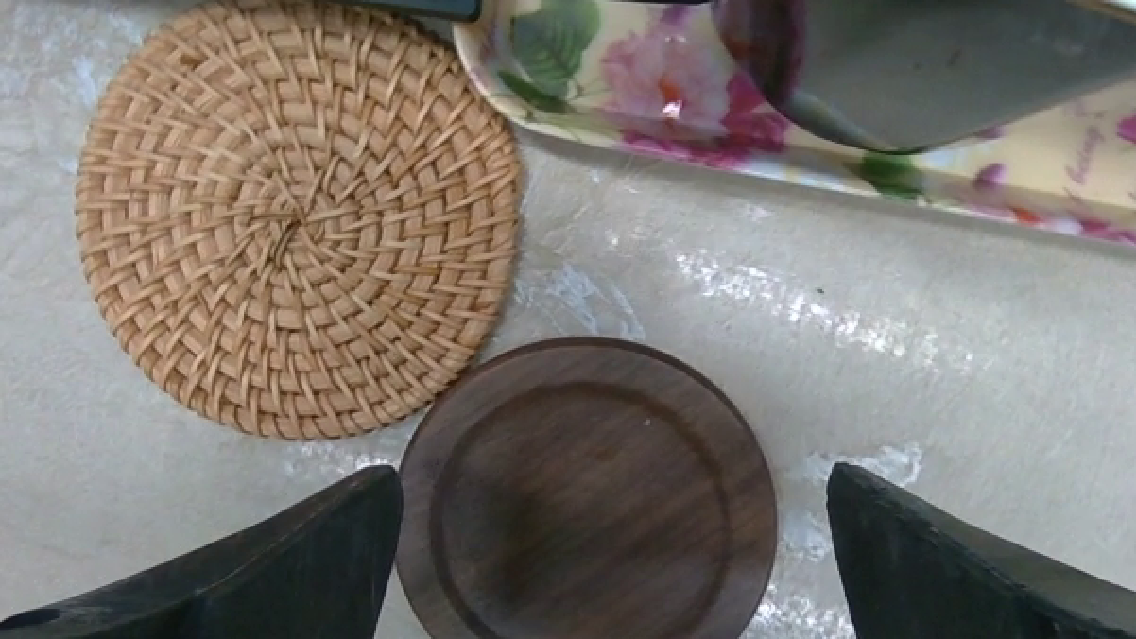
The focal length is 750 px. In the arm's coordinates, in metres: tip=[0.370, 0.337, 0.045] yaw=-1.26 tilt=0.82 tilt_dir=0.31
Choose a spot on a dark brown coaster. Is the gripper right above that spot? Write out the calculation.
Dark brown coaster: at (586, 518)
Going straight down, the gripper lands at: (614, 466)
Error right in the image ≈ -0.006 m
Error up in the image ≈ -0.013 m
Image right, in the arm's axes = (cos(yaw), sin(yaw)) = (cos(-1.26), sin(-1.26)) = (0.306, -0.952)
Image up, in the arm's axes = (-sin(yaw), cos(yaw)) = (0.952, 0.306)
Move = error right × image right + error up × image up = -0.006 × (0.306, -0.952) + (-0.013) × (0.952, 0.306) = (-0.014, 0.002) m
Goal = tip + move = (0.370, 0.337) + (-0.014, 0.002) = (0.356, 0.339) m
Distance to move = √((-0.014)² + 0.002²) = 0.014 m
Lined up (within 0.02 m)? 0.014 < 0.02, so yes
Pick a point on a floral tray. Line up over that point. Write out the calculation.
Floral tray: at (1059, 193)
Going straight down, the gripper lands at: (614, 466)
Error right in the image ≈ 0.102 m
Error up in the image ≈ 0.063 m
Image right, in the arm's axes = (cos(yaw), sin(yaw)) = (cos(-1.26), sin(-1.26)) = (0.306, -0.952)
Image up, in the arm's axes = (-sin(yaw), cos(yaw)) = (0.952, 0.306)
Move = error right × image right + error up × image up = 0.102 × (0.306, -0.952) + 0.063 × (0.952, 0.306) = (0.091, -0.078) m
Goal = tip + move = (0.370, 0.337) + (0.091, -0.078) = (0.461, 0.259) m
Distance to move = √(0.091² + (-0.078)²) = 0.120 m
Lined up already (within 0.02 m)? 0.120 ≥ 0.02, so no
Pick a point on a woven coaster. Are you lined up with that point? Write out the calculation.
Woven coaster: at (297, 212)
Going straight down, the gripper lands at: (614, 466)
Error right in the image ≈ -0.070 m
Error up in the image ≈ 0.057 m
Image right, in the arm's axes = (cos(yaw), sin(yaw)) = (cos(-1.26), sin(-1.26)) = (0.306, -0.952)
Image up, in the arm's axes = (-sin(yaw), cos(yaw)) = (0.952, 0.306)
Move = error right × image right + error up × image up = -0.070 × (0.306, -0.952) + 0.057 × (0.952, 0.306) = (0.033, 0.084) m
Goal = tip + move = (0.370, 0.337) + (0.033, 0.084) = (0.403, 0.421) m
Distance to move = √(0.033² + 0.084²) = 0.090 m
Lined up (within 0.02 m)? 0.090 ≥ 0.02, so no
